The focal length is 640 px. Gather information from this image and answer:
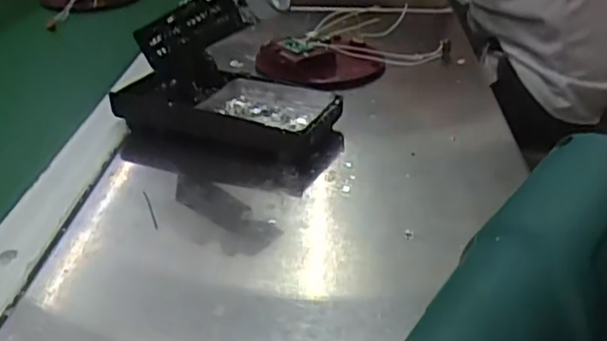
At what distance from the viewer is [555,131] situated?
984 mm

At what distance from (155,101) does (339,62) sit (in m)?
0.194

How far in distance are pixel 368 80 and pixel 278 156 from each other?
0.561 feet

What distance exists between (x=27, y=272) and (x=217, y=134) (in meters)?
0.167

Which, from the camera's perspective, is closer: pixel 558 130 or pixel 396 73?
pixel 396 73

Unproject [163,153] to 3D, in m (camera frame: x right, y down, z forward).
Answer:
(-0.109, -0.013, 0.499)

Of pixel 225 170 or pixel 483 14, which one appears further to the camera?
pixel 483 14

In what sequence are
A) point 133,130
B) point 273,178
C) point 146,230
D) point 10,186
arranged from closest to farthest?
1. point 146,230
2. point 273,178
3. point 133,130
4. point 10,186

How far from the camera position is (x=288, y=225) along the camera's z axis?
0.387 m

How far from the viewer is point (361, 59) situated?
0.623m

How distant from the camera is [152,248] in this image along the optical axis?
14.76 inches

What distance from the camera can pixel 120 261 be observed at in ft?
1.201

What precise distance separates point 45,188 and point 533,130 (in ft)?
2.421

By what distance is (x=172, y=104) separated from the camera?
47.5cm

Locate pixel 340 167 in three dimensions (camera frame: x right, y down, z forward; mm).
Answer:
(27, -2, 454)

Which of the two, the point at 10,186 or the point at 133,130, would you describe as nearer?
the point at 133,130

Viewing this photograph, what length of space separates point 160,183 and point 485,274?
327 millimetres

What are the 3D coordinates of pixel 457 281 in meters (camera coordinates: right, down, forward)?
(0.036, 0.026, 0.149)

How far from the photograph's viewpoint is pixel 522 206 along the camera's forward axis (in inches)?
5.88

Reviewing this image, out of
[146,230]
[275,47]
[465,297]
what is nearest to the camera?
[465,297]

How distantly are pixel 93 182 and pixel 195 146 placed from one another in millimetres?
81

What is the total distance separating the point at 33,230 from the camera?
386 mm

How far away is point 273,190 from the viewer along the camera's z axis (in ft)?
1.414
